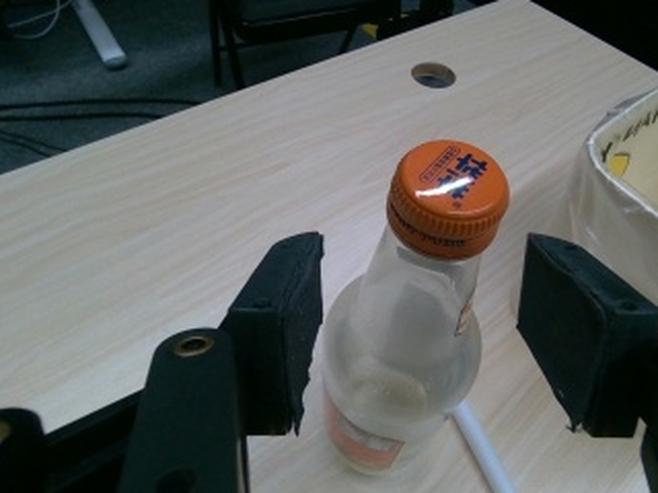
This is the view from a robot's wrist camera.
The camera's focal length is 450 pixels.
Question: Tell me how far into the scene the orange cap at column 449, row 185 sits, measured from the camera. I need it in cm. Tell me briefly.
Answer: Around 10.1 centimetres.

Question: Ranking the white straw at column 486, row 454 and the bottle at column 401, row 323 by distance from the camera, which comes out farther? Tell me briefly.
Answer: My answer is the white straw.

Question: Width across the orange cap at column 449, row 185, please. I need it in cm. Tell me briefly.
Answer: I'd put it at 2.6 centimetres.

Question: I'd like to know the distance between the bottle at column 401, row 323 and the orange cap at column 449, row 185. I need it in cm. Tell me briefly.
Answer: That's roughly 5.2 centimetres.

